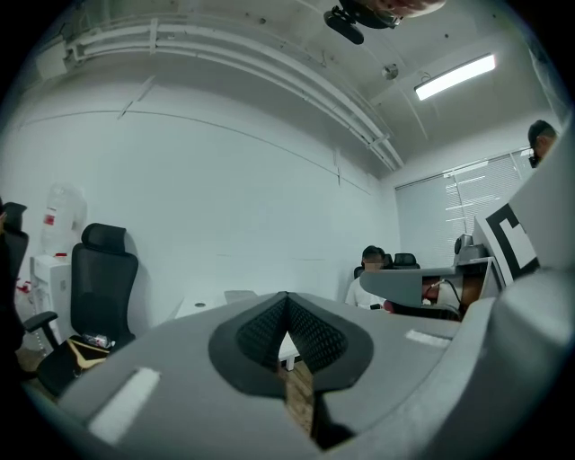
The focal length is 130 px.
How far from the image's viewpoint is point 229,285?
35.88 inches

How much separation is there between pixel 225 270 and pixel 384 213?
3.035m

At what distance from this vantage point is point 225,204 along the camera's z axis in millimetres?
979

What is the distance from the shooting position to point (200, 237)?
0.861m

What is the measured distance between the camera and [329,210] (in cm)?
157.7

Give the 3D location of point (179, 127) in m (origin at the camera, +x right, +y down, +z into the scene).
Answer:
(-0.931, -0.871, 0.810)

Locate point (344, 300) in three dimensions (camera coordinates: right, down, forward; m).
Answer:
(0.717, 0.915, 1.521)

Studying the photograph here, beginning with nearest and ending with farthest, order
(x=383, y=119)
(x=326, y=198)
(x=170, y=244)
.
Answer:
1. (x=170, y=244)
2. (x=326, y=198)
3. (x=383, y=119)

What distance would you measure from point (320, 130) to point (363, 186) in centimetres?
120.2

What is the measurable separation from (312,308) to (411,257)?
8.112 feet

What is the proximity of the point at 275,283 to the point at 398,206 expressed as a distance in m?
2.803

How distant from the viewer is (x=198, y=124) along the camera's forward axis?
35.51 inches

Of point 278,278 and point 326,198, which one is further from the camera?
point 326,198

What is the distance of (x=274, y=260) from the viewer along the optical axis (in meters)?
1.129

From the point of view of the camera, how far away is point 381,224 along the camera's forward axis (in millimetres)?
2379

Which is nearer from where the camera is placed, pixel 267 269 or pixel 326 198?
pixel 267 269

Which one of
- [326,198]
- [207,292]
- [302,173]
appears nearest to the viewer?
[207,292]

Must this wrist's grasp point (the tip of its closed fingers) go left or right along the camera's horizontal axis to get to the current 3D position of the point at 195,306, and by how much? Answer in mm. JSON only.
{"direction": "left", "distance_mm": 553}

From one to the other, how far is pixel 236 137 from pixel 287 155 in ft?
1.797

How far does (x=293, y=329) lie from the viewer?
0.093 m

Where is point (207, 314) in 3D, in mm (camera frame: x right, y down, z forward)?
(-49, 52, 67)

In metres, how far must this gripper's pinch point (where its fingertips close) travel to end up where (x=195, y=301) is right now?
0.952

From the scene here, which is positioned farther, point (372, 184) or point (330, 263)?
point (372, 184)

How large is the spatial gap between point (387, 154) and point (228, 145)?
275.4 centimetres

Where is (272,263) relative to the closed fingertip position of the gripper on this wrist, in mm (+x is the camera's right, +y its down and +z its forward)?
(-136, 246, 1008)

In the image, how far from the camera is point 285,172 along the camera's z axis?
1317 millimetres

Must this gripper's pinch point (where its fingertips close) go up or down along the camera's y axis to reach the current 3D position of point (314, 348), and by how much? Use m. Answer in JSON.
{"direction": "down", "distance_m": 0.024}
